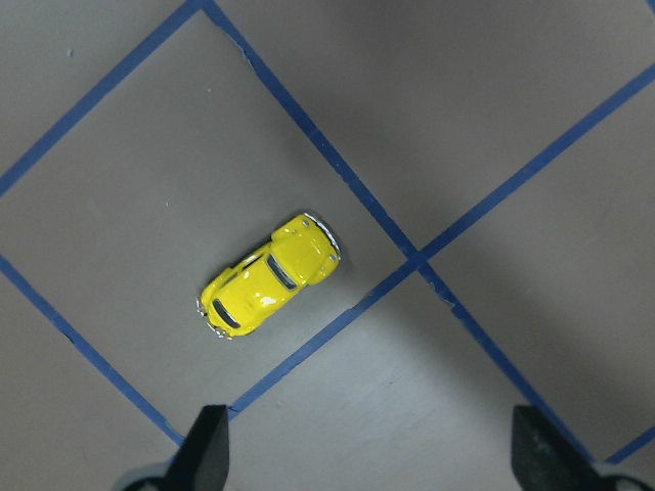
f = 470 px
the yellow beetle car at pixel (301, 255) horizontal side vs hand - Left
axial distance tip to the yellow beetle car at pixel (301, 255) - 17.3 centimetres
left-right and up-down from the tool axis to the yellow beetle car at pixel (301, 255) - 3.4 centimetres to the left, 3.3 centimetres up
